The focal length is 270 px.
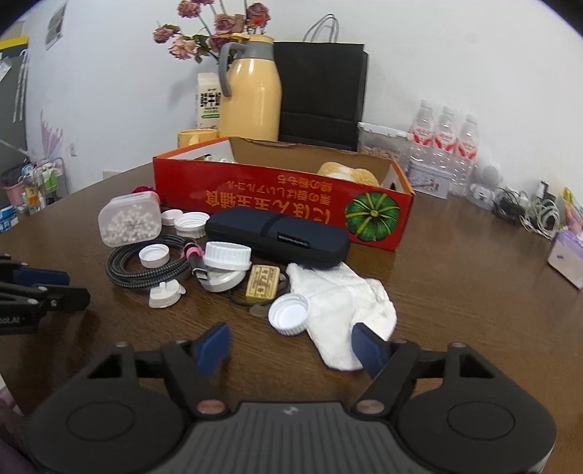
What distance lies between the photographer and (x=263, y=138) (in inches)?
21.63

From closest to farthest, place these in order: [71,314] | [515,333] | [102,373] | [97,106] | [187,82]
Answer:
1. [102,373]
2. [71,314]
3. [515,333]
4. [187,82]
5. [97,106]

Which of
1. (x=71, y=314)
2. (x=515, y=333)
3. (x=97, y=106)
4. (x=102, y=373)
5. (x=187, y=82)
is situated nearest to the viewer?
(x=102, y=373)

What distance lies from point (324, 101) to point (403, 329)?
1.872 feet

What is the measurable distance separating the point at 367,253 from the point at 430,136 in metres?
0.489

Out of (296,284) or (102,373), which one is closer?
(102,373)

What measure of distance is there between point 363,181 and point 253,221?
0.205 metres

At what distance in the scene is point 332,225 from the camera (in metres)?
0.270

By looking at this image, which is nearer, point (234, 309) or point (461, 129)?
point (234, 309)

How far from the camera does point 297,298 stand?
0.639ft

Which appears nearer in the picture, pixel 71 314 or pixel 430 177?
pixel 71 314

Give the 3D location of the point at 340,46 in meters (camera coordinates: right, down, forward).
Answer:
(0.112, -0.504, 0.474)

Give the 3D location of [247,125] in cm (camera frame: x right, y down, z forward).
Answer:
(-9.4, -29.2, 51.9)

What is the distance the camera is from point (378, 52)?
0.531m

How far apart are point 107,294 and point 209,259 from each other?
3.91 inches

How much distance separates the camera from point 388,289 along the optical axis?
0.237 m

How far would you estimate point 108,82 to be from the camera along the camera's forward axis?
33.12 inches

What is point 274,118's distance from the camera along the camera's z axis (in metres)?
0.540

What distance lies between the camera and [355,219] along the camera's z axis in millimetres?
287

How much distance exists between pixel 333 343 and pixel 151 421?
0.448 ft

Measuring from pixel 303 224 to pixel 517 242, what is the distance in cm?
46.2

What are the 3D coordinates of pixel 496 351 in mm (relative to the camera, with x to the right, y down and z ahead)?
(174, 75, 174)

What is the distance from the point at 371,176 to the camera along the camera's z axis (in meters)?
0.394
